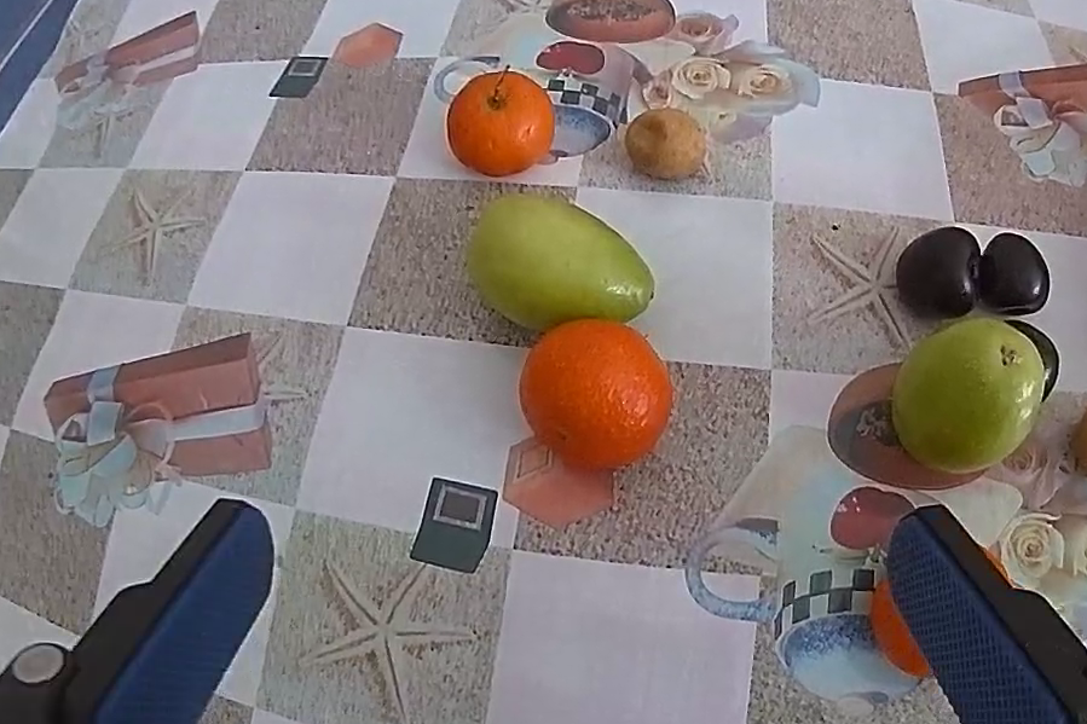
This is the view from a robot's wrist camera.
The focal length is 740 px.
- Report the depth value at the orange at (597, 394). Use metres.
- 0.179 metres.
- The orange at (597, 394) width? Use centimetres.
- 3.8 centimetres.
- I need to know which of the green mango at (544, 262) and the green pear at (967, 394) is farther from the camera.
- The green mango.
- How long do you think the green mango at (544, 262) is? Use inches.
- 2.0 inches.
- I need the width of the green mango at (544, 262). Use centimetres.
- 3.6 centimetres.
